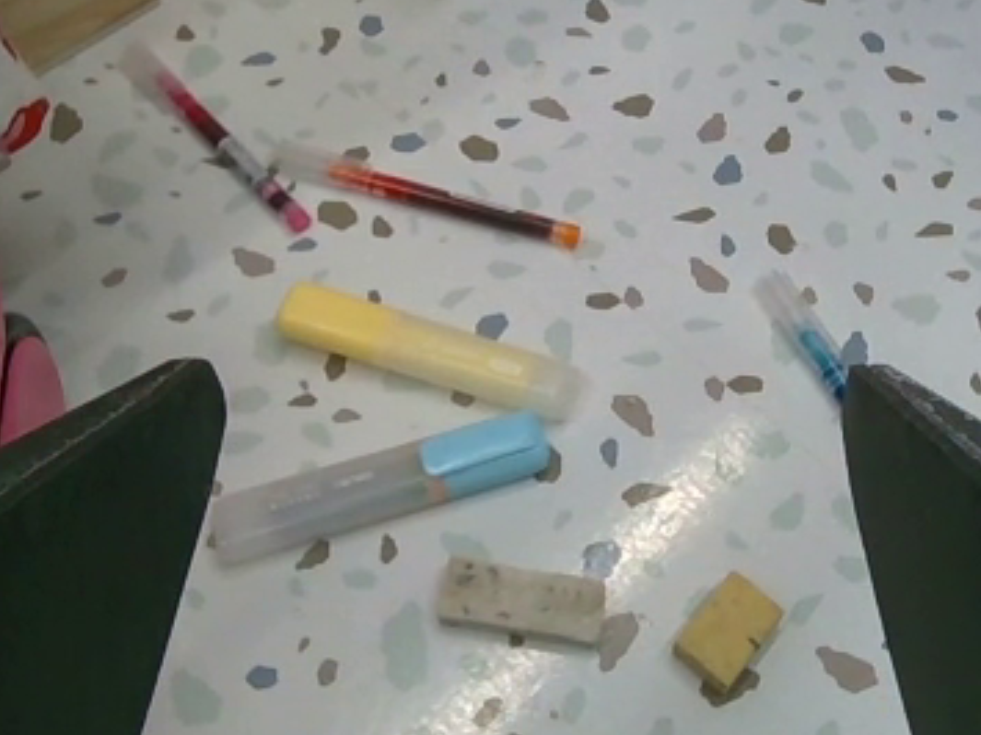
With respect to the fingertips, the blue pen located at x=777, y=294 shows up on the right side of the frame.
the way the small tan block located at x=733, y=625 has to move sideways to be horizontally centred in the shot: left.
